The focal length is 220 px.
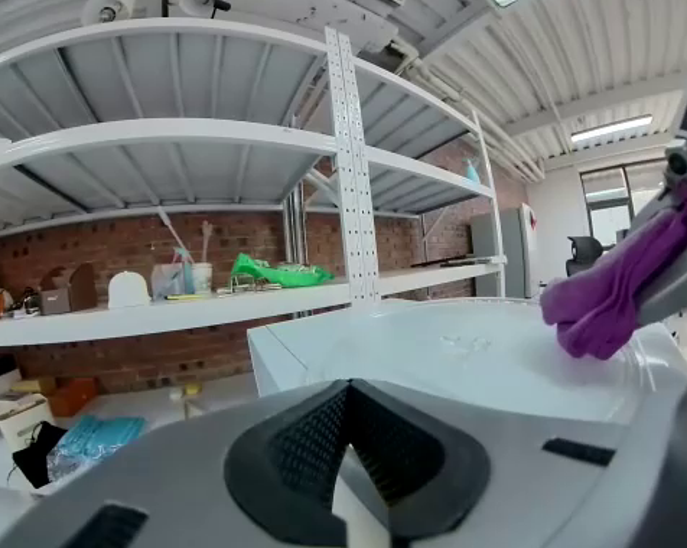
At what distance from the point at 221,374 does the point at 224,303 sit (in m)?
0.811

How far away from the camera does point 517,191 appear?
10.917ft

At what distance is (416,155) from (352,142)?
111.9 centimetres

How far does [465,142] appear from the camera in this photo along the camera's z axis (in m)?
2.311

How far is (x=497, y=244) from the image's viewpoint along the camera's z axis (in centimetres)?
109.4

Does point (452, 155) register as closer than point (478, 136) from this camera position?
No

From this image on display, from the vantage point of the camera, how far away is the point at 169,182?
0.650 meters

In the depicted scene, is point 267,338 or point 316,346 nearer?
point 316,346

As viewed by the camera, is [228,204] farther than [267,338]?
Yes

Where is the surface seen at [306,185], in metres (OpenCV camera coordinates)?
(-0.209, -0.505, 1.177)

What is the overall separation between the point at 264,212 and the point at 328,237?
1.296 ft

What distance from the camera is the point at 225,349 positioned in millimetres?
996

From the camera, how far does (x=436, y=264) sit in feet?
4.195

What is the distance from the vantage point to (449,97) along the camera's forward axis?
4.913 feet

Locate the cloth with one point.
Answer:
(614,292)

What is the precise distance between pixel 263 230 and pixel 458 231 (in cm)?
187.1

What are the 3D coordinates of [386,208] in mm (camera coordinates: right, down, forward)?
(282, -439, 1399)

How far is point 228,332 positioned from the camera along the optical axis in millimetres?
1006
